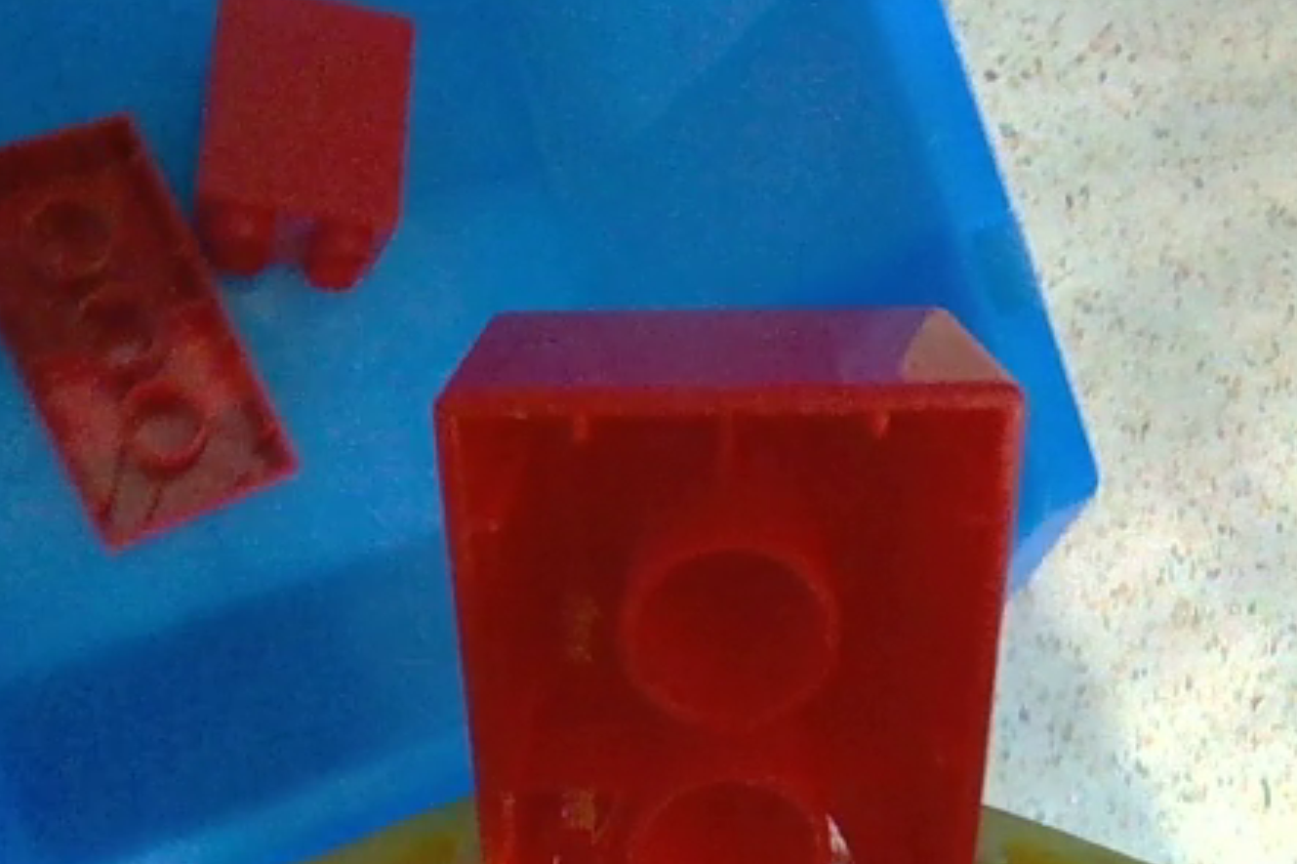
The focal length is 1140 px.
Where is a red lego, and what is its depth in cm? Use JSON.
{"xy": [730, 525], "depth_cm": 6.4}
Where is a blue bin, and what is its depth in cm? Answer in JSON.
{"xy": [692, 86], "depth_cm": 18.3}
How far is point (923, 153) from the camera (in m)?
0.144
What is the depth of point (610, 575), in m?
0.067
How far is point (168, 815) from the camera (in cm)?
19.3
